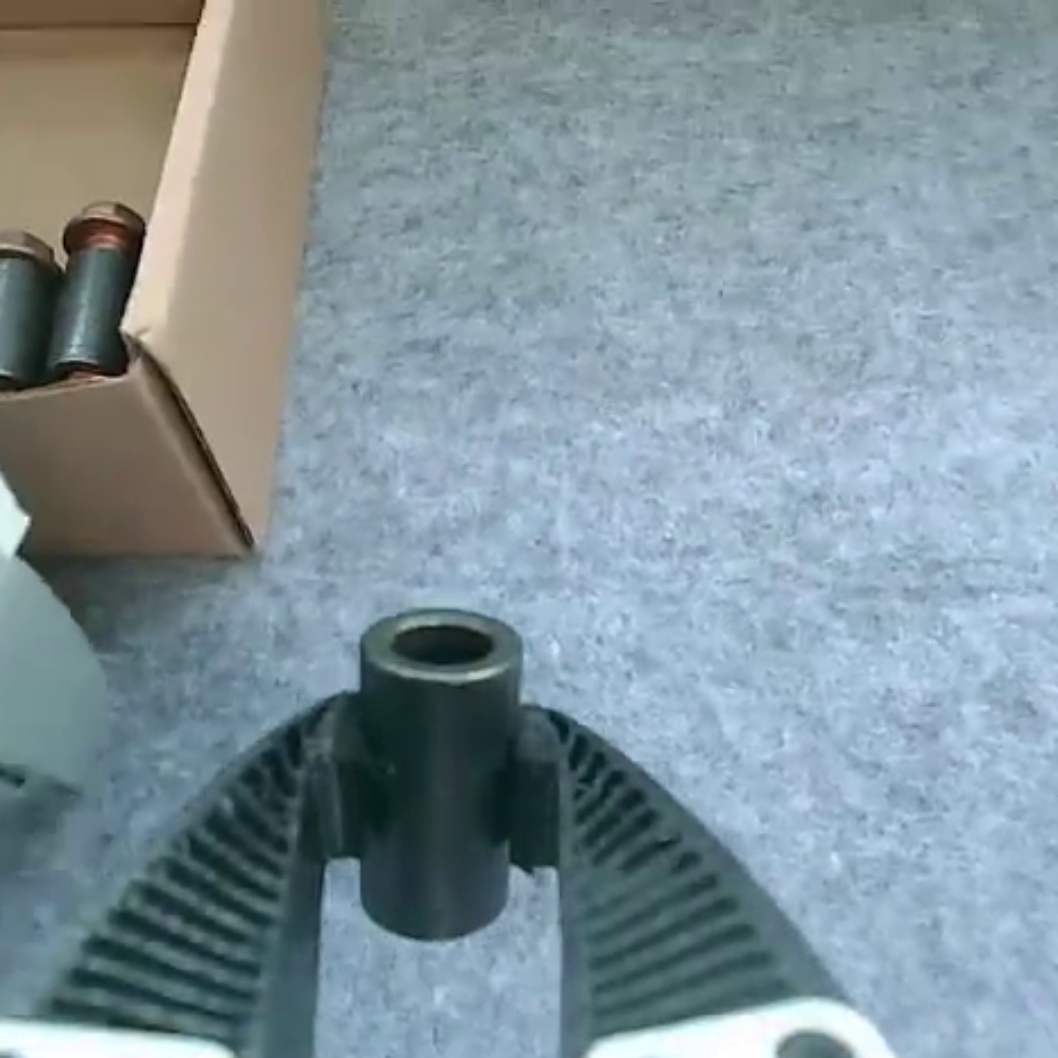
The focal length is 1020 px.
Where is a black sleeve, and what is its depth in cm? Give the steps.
Position in the image: (440, 760)
Endpoints: (430, 941), (444, 608)
Span in pixels = sqrt((444 - 430)**2 + (941 - 608)**2) = 333 px
True span ~ 4.0 cm
Distance from the camera = focal length * true span / span in pixels = 1020 * 4.0 / 333 = 12.3 cm
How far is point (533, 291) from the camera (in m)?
0.241
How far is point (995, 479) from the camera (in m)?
0.213
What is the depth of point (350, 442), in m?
0.222
